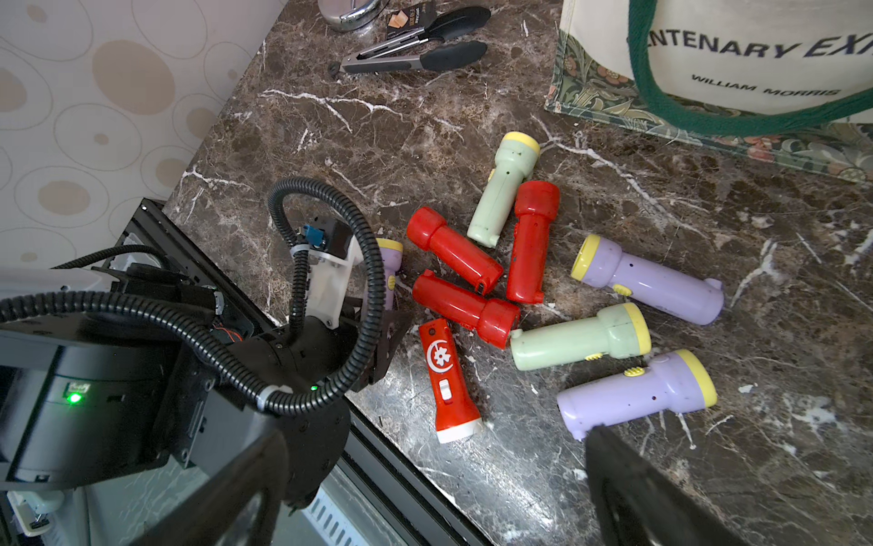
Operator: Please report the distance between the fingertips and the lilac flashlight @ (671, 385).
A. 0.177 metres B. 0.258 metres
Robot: B
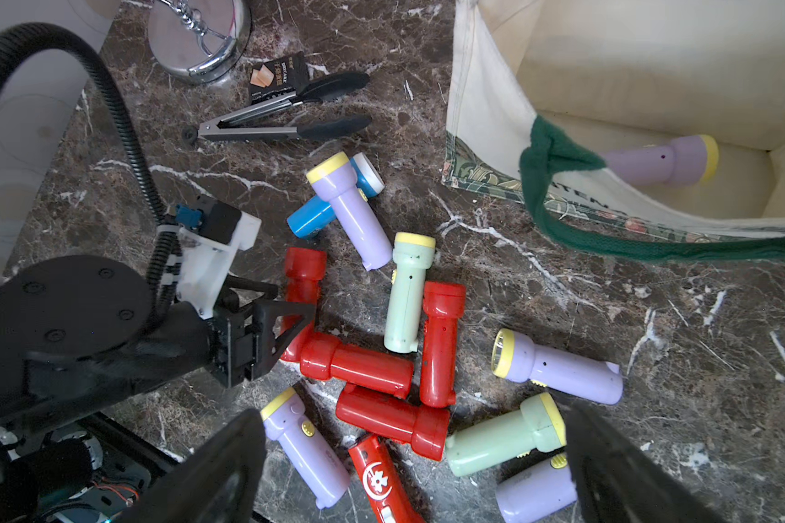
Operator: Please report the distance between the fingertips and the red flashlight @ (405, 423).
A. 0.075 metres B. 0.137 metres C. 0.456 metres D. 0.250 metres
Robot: D
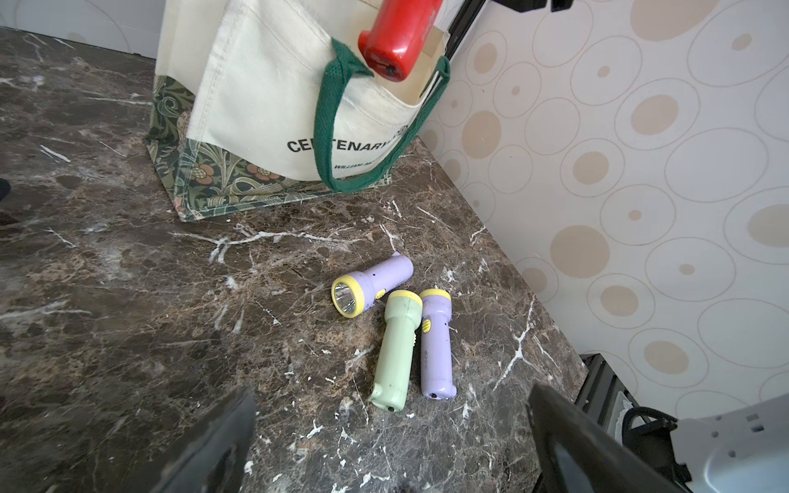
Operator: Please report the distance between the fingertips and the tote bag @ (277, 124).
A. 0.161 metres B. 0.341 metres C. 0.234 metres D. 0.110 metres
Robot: C
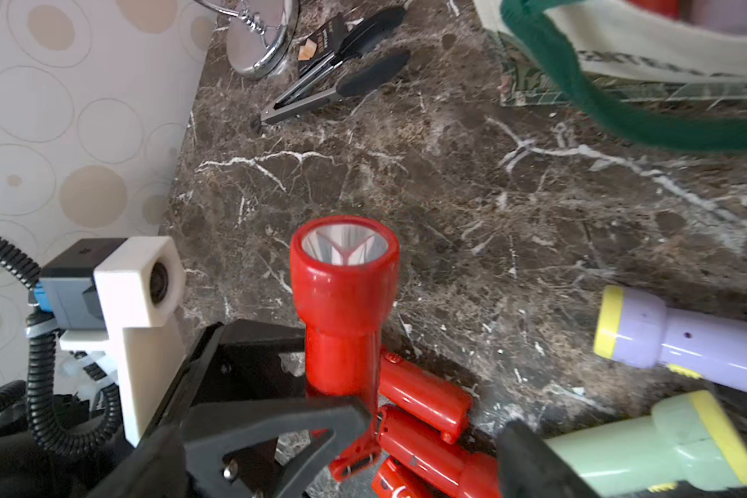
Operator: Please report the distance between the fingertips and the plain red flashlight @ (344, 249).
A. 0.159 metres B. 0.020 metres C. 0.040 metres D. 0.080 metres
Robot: D
